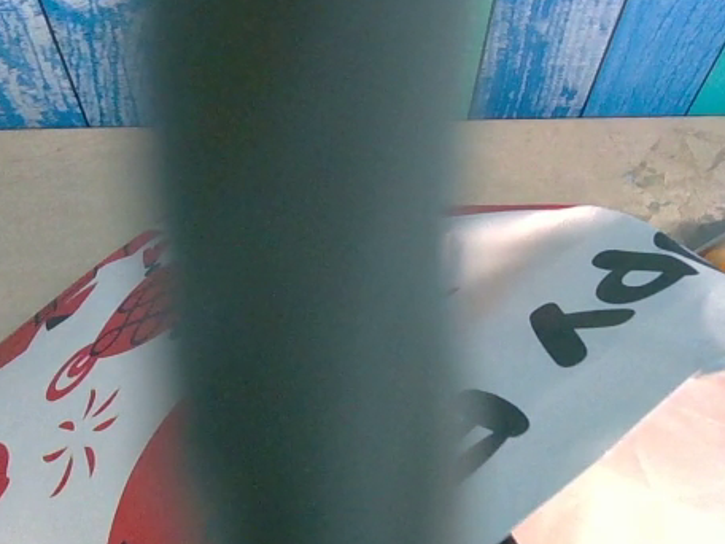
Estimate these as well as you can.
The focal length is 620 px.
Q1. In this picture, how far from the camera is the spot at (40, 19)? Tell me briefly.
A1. I'd estimate 392 mm.

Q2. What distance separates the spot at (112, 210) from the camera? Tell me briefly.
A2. It's 402 mm away.

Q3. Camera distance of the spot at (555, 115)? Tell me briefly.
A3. Close to 487 mm.

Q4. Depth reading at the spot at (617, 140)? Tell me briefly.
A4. Approximately 456 mm.

